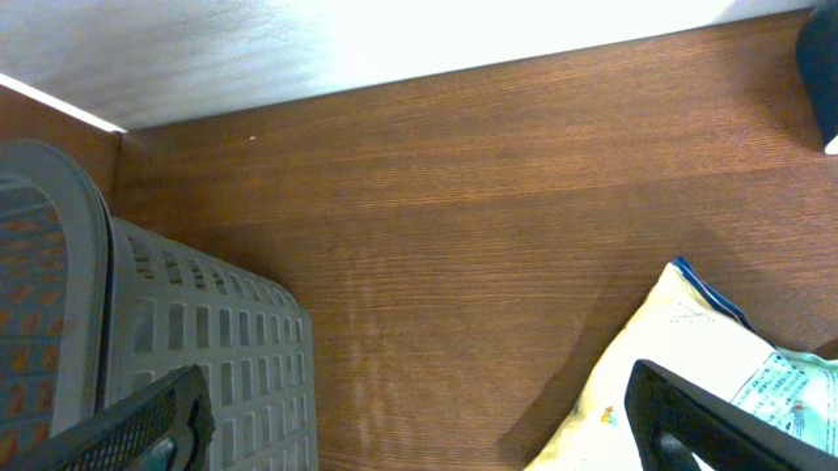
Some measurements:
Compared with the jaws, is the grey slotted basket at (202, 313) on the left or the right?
left

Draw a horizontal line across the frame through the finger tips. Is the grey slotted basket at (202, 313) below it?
no

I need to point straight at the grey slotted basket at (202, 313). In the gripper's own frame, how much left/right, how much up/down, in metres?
left by 0.146, down by 0.099

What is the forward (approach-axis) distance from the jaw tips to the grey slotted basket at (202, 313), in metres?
0.161

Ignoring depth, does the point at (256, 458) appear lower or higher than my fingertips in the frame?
lower

